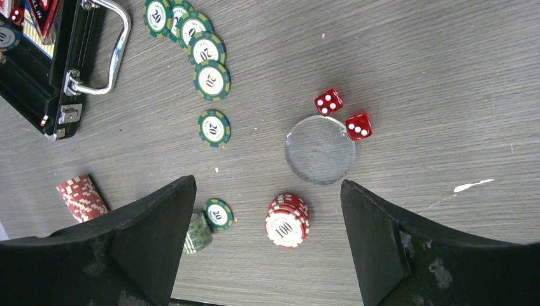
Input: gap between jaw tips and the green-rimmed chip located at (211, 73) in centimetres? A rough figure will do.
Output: 16 cm
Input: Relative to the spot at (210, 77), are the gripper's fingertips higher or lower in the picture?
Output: lower
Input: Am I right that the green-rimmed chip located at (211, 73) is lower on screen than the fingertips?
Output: no
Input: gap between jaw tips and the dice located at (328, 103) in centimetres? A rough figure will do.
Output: 10 cm
